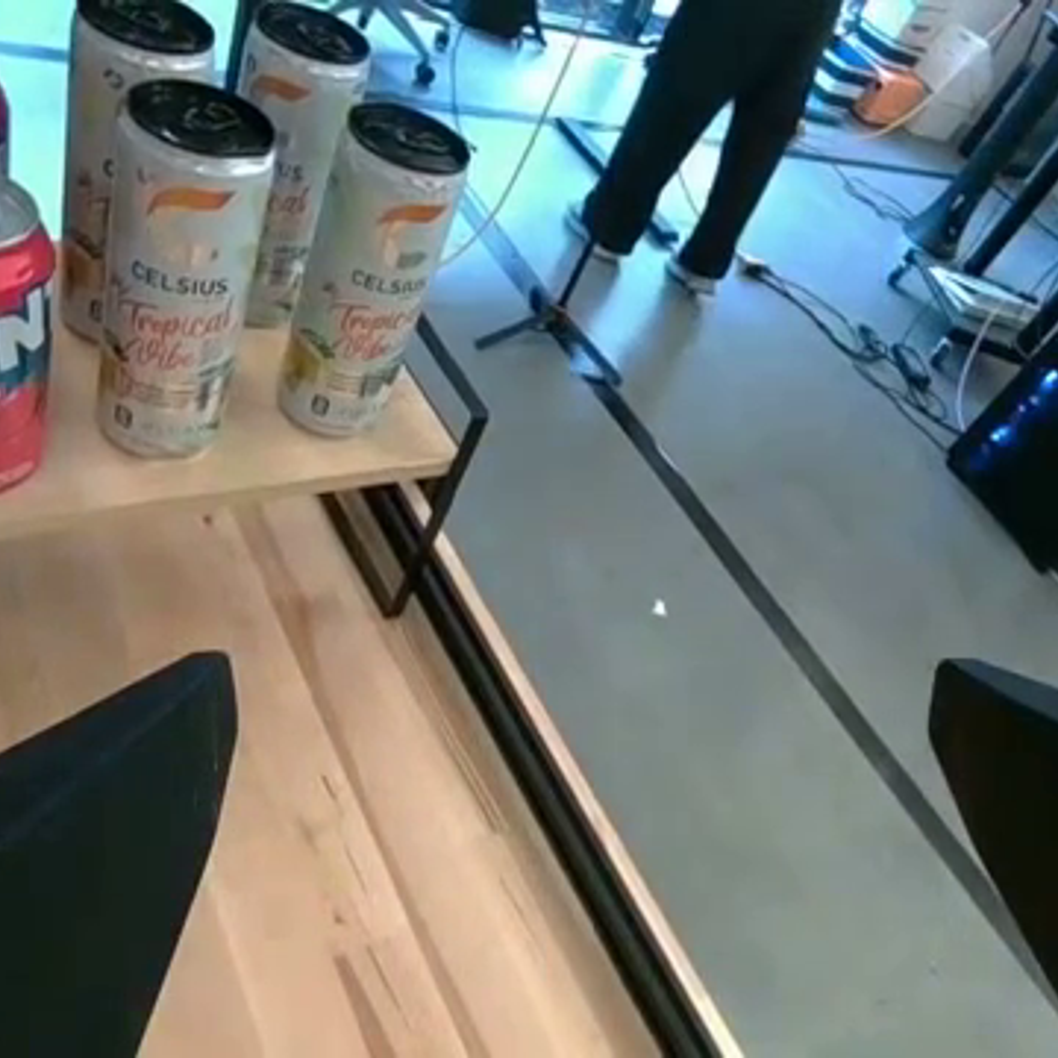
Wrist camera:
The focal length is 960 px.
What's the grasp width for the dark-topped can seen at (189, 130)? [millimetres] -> ~54 millimetres
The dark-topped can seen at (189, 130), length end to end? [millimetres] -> ~155 millimetres
